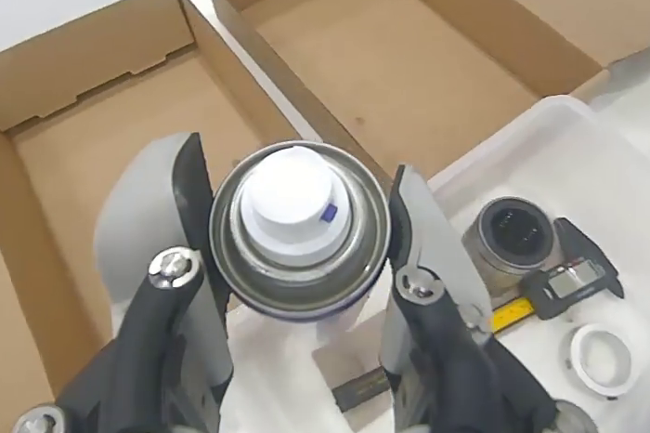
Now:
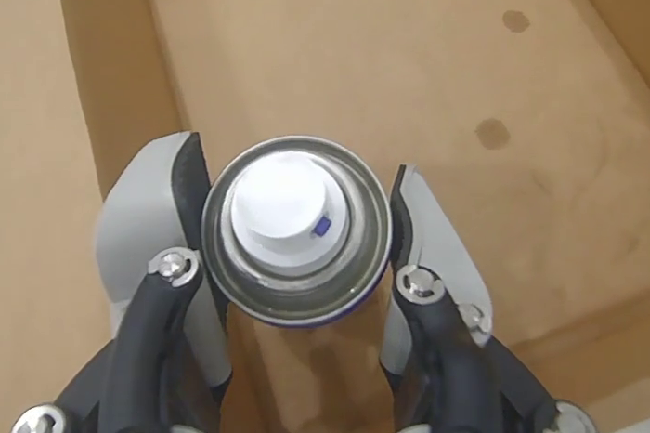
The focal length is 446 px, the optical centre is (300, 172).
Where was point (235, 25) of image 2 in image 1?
[84, 187]
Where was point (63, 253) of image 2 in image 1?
out of view
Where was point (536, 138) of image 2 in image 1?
hidden
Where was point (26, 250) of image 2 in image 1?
out of view
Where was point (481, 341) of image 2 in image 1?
on the gripper
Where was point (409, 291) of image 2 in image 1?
on the gripper
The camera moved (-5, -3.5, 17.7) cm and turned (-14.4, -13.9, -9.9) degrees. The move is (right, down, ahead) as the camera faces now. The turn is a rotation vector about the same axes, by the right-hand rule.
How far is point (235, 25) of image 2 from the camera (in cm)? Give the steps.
Same point in image 1: (84, 187)
Lens distortion: small
With the camera's turn undone = (84, 187) rotated by (14.4, 13.9, 9.9) degrees = (211, 50)
Parallax in y = 50 − 25 = 25 px
Pixels from centre = 50 − 172 = -122 px
Depth = (focal length × move down − pixels from centre × move ahead) / parallax = (446 × (-3.5) − (-122) × 17.7) / 25 = (-1561 − (-2159.4)) / 25 = 598.4 / 25 = 23.9 cm
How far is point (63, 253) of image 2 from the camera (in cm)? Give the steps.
Same point in image 1: out of view, so can't triangulate
Depth by eye ≈ 14.4 cm
